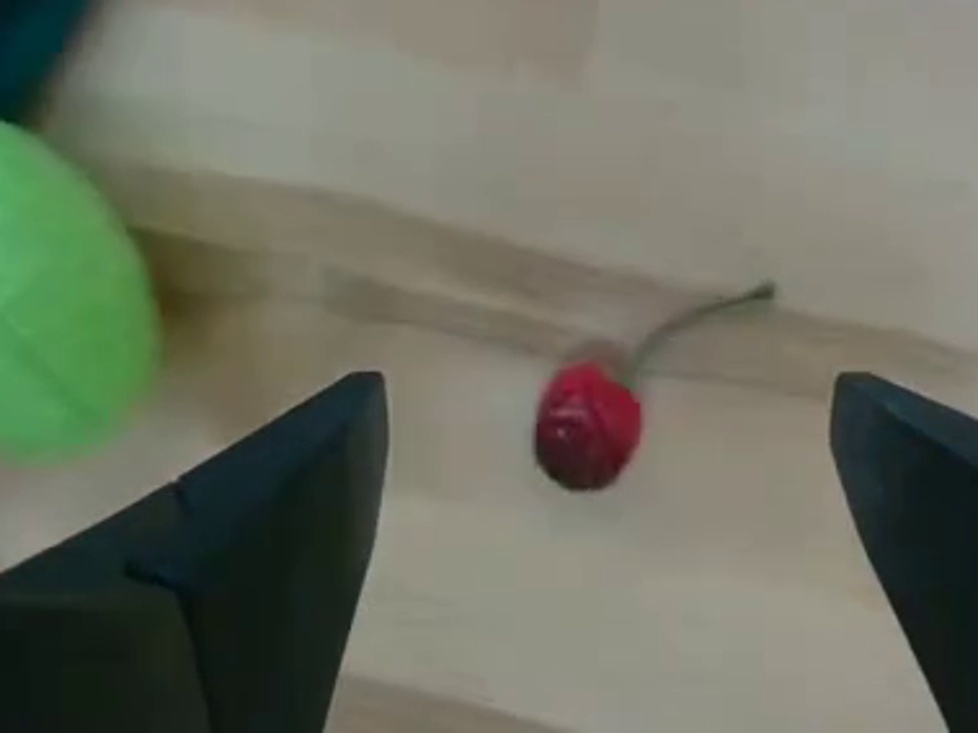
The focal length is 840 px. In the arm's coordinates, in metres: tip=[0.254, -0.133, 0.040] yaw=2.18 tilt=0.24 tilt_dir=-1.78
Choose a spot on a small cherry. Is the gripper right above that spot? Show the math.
Small cherry: at (589, 424)
Spot straight below the gripper: (656, 315)
Offset right in the picture: about -0.010 m
Offset up in the picture: about -0.015 m
Picture right, in the arm's axes = (cos(yaw), sin(yaw)) = (cos(2.18), sin(2.18)) = (-0.572, 0.820)
Picture up, in the arm's axes = (-sin(yaw), cos(yaw)) = (-0.820, -0.572)
Move = offset right * picture right + offset up * picture up = -0.010 * (-0.572, 0.820) + (-0.015) * (-0.820, -0.572) = (0.018, 0.000) m
New position = tip + move = (0.254, -0.133) + (0.018, 0.000) = (0.272, -0.133) m
Length of the move = sqrt(0.018^2 + 0.000^2) = 0.018 m
Lined up (within 0.02 m)? 0.018 < 0.02, so yes
